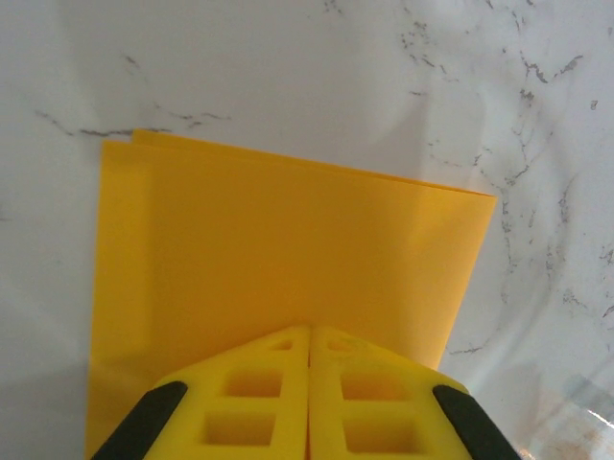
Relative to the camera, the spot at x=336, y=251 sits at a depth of 9 centimeters.
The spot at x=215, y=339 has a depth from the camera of 8 centimeters.
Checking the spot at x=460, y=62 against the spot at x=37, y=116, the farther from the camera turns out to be the spot at x=460, y=62.
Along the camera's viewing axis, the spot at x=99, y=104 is 6 centimeters out.
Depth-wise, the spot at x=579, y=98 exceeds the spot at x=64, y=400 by 5 centimeters.
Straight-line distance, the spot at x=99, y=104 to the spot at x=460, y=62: 8 centimeters.
